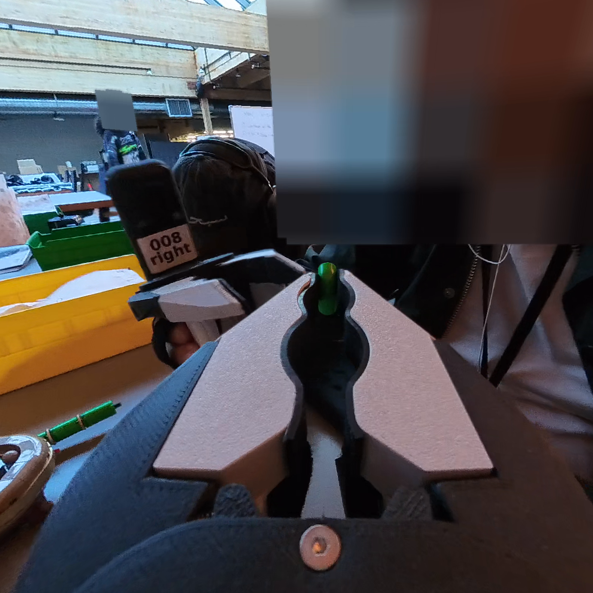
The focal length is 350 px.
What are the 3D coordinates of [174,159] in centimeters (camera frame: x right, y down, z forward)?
(-145.3, -165.6, 446.3)

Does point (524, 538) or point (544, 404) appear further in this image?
point (544, 404)

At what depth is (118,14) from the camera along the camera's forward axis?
5.18m

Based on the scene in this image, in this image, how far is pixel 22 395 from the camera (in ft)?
1.55

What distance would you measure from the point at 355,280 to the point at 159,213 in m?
0.20

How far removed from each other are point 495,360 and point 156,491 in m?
0.39

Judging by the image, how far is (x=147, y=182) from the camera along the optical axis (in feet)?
0.86

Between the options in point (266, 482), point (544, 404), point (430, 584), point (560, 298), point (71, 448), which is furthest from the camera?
point (71, 448)

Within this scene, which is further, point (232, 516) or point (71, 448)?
point (71, 448)

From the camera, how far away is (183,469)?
6.6cm

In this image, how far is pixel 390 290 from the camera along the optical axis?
482 mm

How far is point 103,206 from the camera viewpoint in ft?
5.68

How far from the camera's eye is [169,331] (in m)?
0.24

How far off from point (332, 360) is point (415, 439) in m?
0.36

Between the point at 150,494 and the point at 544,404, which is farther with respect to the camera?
the point at 544,404

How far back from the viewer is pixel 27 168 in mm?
5225

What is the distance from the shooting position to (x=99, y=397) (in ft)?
1.47

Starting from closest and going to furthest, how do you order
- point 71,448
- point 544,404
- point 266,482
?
point 266,482, point 544,404, point 71,448

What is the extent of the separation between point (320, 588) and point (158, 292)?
0.20 metres

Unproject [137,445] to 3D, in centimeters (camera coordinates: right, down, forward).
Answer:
(-3.1, 3.0, 7.1)

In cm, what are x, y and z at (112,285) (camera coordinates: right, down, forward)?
(-30.2, -1.6, 61.4)

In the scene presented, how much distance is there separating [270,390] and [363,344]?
0.03 m

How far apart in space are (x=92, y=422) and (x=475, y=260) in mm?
439
